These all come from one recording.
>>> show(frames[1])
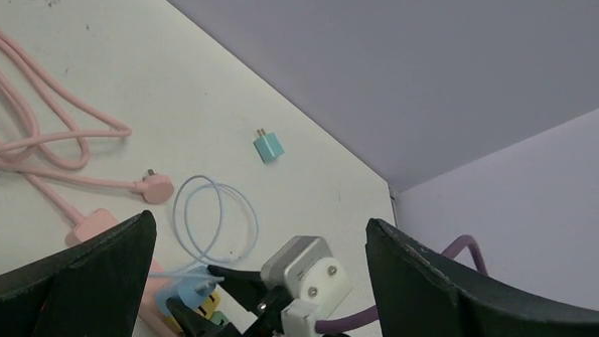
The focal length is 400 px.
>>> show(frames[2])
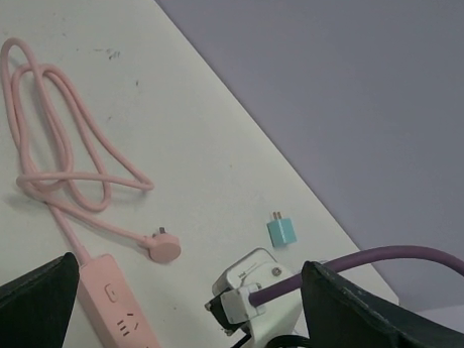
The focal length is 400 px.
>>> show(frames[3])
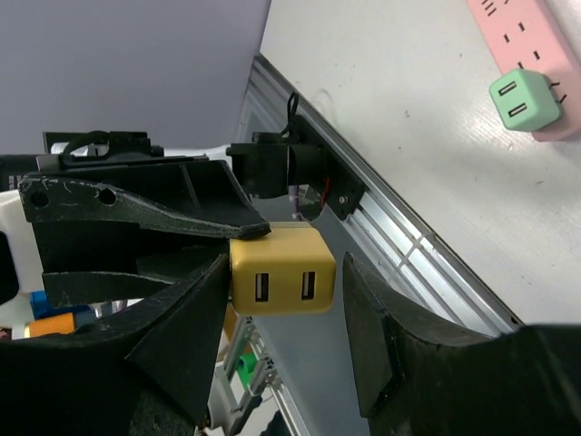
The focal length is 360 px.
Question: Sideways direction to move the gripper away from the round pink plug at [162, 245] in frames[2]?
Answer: Right

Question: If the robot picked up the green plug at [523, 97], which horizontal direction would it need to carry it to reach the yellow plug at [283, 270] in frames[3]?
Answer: Left

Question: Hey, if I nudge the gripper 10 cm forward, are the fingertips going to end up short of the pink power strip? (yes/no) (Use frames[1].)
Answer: No

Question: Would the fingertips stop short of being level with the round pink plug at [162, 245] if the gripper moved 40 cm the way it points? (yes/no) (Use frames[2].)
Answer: No

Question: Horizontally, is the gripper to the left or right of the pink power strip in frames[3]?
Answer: Left

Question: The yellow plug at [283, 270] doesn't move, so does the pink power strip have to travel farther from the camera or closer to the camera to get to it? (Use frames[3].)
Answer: Closer

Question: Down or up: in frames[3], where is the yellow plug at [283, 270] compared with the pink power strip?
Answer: Down

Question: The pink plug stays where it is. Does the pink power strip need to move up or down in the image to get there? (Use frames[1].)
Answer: Up

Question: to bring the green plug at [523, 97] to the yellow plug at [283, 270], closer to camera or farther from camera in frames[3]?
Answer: Closer

